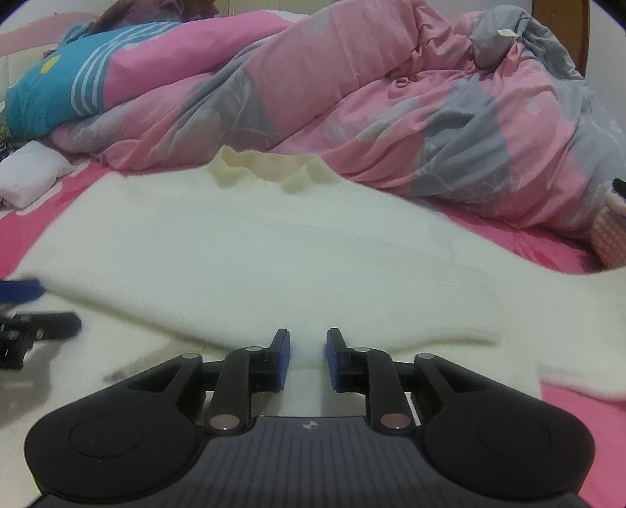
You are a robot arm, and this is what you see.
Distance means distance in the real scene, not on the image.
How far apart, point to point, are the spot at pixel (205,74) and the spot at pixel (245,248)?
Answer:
38.4 centimeters.
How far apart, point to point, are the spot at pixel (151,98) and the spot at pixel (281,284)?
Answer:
39.8 centimeters.
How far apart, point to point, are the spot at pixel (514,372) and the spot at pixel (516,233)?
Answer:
27.5 centimeters.
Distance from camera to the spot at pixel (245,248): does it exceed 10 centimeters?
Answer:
Yes.
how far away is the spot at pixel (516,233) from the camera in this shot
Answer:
33.5 centimeters.
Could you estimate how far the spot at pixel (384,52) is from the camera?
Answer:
35.3 centimeters.
